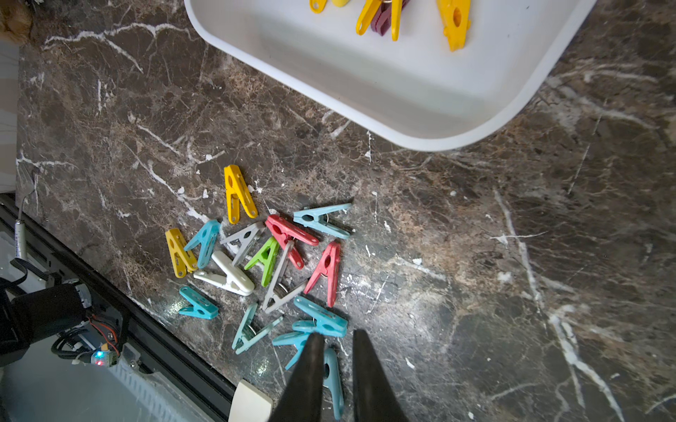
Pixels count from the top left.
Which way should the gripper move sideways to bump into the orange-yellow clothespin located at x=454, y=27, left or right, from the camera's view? right
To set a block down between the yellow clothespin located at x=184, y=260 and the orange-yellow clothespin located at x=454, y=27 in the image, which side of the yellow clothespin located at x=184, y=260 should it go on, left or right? right
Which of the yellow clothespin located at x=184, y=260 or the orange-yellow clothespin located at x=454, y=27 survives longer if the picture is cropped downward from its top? the yellow clothespin
